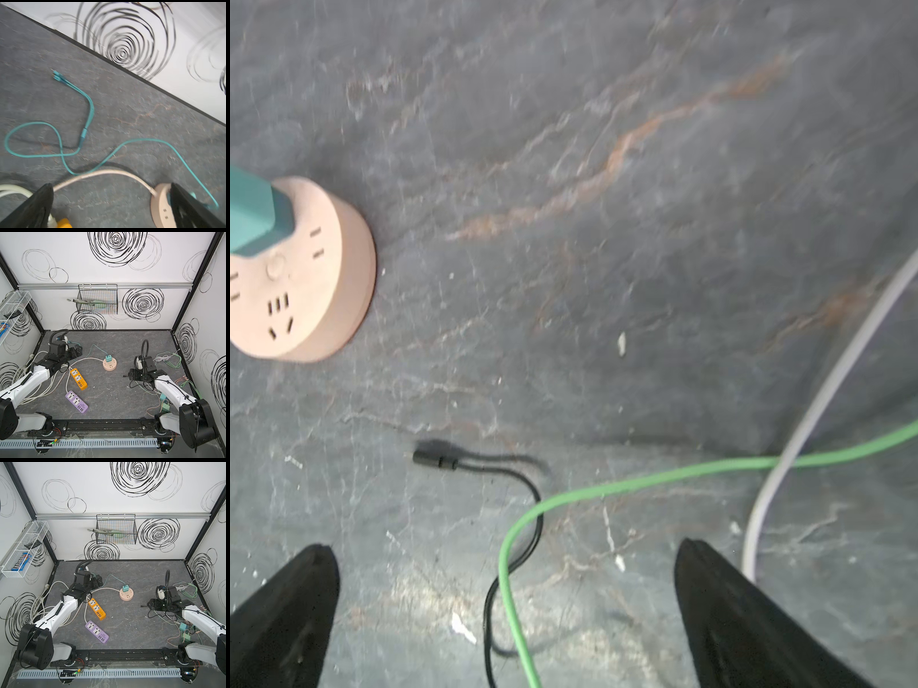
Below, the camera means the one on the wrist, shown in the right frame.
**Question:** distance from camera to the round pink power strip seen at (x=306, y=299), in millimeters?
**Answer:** The depth is 187 mm.

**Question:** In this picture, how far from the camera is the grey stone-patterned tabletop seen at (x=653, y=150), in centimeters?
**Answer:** It's roughly 19.3 cm from the lens.

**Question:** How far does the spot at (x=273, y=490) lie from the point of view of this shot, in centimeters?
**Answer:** 21.0 cm or so.

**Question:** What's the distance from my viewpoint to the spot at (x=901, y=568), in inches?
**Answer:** It's 6.3 in away.

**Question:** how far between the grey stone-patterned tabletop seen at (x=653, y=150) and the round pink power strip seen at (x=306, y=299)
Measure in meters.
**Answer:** Straight line: 0.192 m.

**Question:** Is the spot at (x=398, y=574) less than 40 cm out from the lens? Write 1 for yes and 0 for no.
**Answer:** 1

